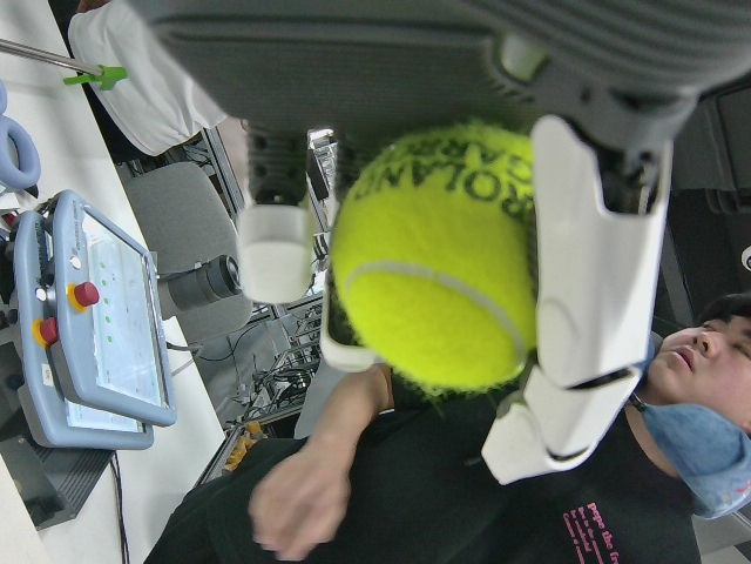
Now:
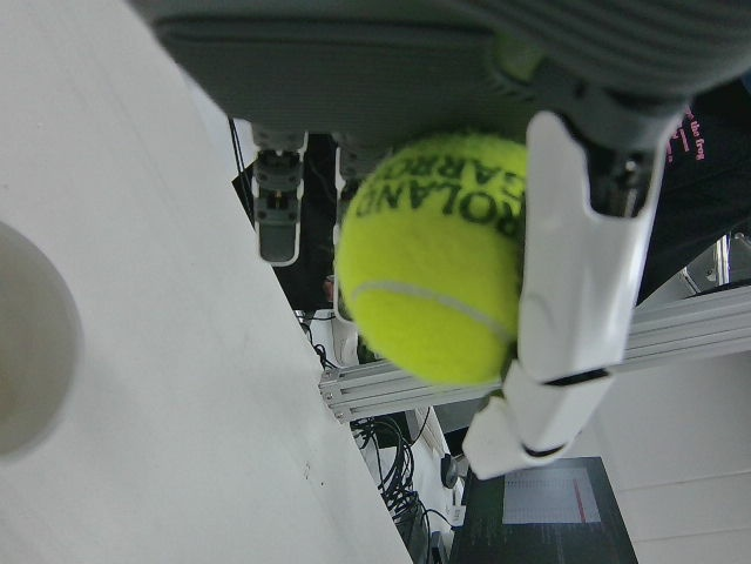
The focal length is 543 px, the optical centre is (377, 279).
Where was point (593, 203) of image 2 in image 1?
on the gripper
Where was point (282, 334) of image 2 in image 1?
out of view
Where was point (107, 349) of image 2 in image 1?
out of view
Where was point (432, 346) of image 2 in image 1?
moved
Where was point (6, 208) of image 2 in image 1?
out of view
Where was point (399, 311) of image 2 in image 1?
moved
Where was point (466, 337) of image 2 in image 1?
moved
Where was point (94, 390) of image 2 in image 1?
out of view
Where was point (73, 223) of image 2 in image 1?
out of view
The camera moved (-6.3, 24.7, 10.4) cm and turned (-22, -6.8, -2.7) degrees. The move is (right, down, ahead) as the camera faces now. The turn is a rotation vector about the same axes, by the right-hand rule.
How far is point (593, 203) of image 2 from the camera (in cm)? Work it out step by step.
Match in image 1: it moves with the camera, so can't triangulate
Depth by eye ≈ 7.8 cm
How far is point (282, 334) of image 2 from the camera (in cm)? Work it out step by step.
Match in image 1: out of view, so can't triangulate
Depth by eye ≈ 61.5 cm
